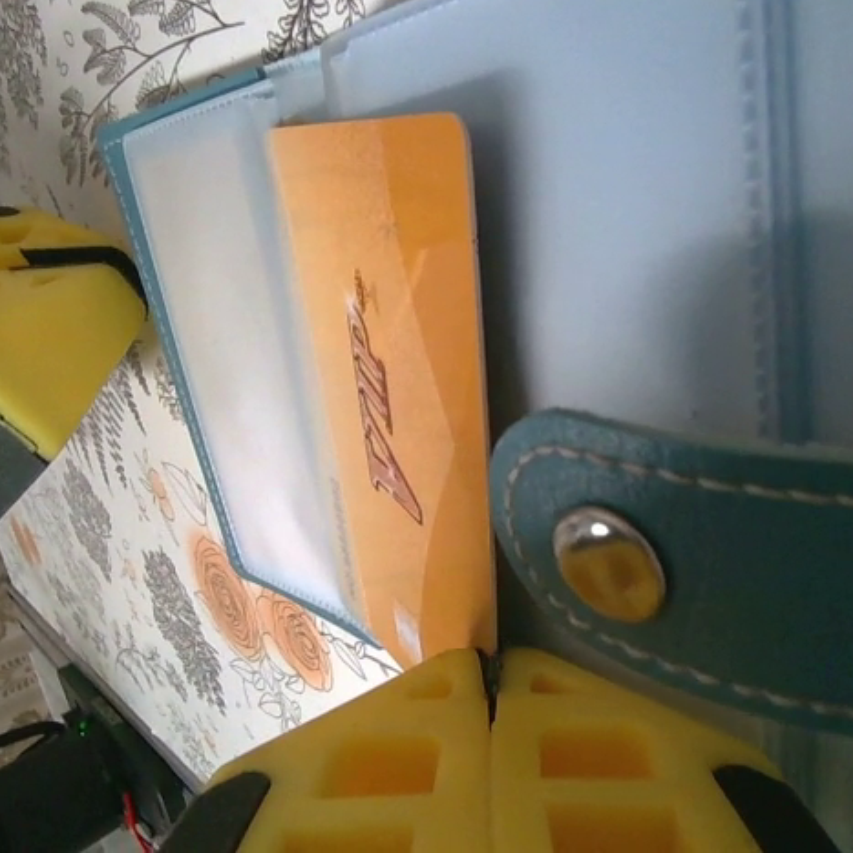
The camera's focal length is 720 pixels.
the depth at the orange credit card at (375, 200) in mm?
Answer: 83mm
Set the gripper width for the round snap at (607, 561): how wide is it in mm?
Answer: 11mm
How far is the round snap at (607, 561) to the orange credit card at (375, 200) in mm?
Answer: 49mm
